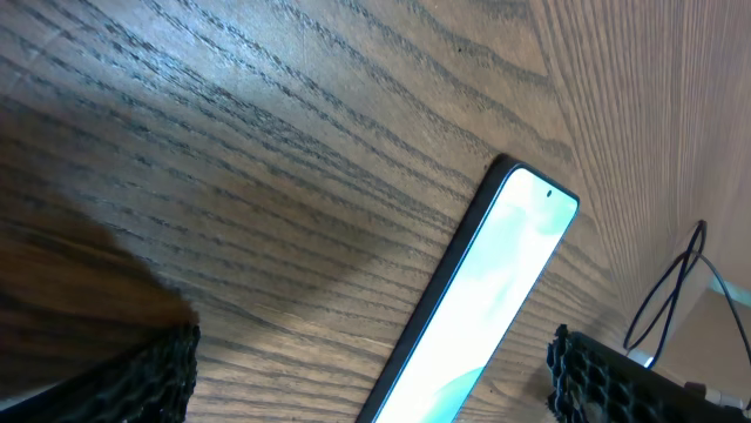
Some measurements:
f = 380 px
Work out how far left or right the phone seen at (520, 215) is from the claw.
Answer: Right: 5.9 centimeters.
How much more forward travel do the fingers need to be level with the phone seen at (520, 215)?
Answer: Roughly 6.7 centimeters.
